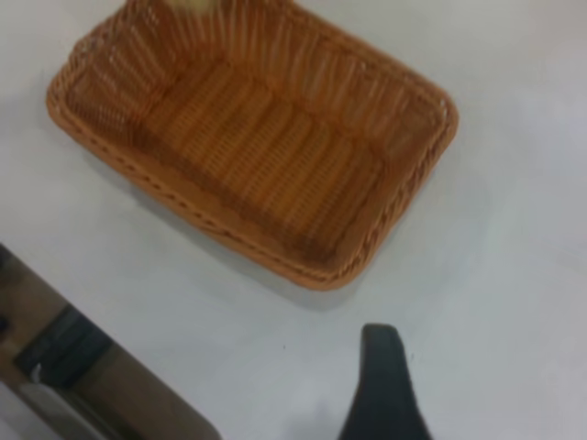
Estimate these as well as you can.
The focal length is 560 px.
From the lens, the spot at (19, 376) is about 126 centimetres away.
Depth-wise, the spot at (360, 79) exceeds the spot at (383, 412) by 39 centimetres.
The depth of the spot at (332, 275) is 40 centimetres.
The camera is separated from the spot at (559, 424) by 47 centimetres.
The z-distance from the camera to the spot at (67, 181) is 53 centimetres.
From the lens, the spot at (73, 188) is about 53 centimetres away.
